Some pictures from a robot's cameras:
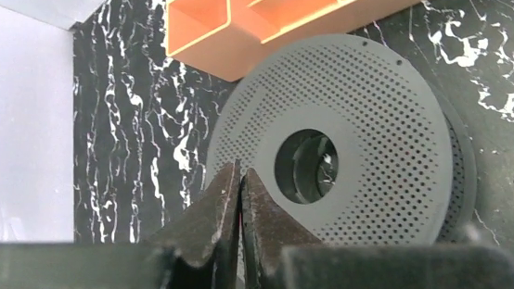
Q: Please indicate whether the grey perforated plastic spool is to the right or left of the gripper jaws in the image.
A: right
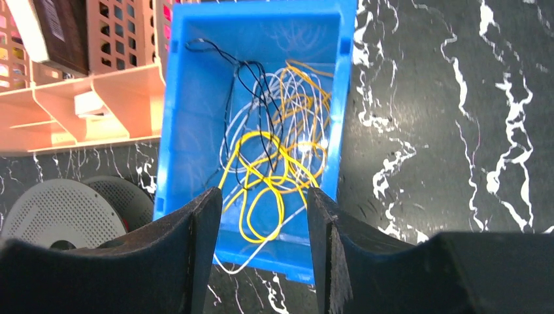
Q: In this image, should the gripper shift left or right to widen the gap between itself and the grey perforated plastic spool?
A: right
